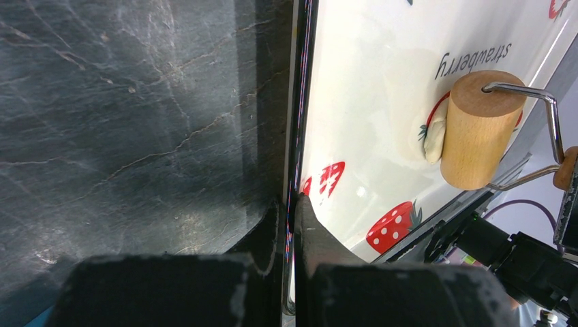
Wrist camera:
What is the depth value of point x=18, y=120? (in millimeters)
Approx. 71 mm
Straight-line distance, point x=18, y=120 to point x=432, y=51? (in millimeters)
Approx. 180 mm
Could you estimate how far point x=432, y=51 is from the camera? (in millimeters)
Approx. 164 mm
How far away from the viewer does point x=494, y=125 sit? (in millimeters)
Approx. 177 mm
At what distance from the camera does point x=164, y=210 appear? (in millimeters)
Approx. 112 mm
